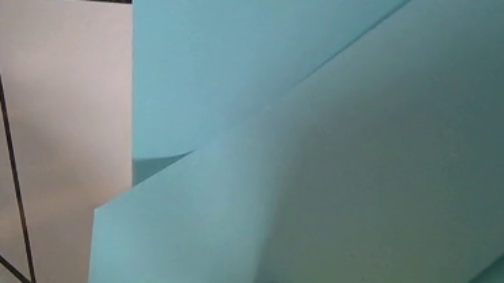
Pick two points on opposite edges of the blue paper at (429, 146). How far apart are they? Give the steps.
Physical span ≈ 3.1 cm
Endpoints: (357, 40), (503, 253)
Apparent span = √((503 − 357)² + (253 − 40)²) = 258 px
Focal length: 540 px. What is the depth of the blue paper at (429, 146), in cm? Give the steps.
Distance = focal length × physical span ÷ apparent span = 540 × 3.1 ÷ 258 = 6.5 cm
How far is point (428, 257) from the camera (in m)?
0.07
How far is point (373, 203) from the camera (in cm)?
7.3
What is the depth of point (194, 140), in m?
0.10
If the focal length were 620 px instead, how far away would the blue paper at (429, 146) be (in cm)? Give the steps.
Distance = focal length × physical span ÷ apparent span = 620 × 3.1 ÷ 258 = 7.4 cm
